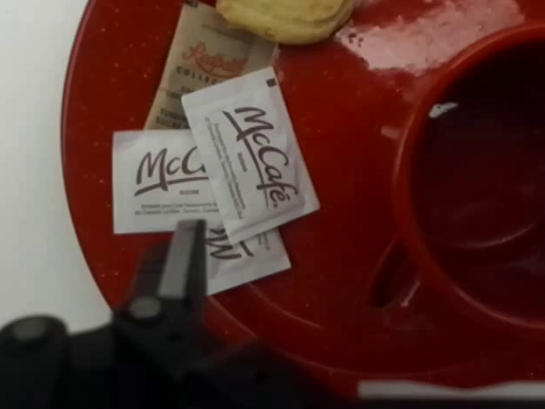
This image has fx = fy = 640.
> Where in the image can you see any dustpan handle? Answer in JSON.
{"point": null}
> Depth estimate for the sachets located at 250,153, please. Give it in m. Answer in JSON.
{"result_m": 0.262}
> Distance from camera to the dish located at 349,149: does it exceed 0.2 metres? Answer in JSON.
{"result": true}
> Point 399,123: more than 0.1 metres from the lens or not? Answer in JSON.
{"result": true}
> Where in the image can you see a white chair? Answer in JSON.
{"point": null}
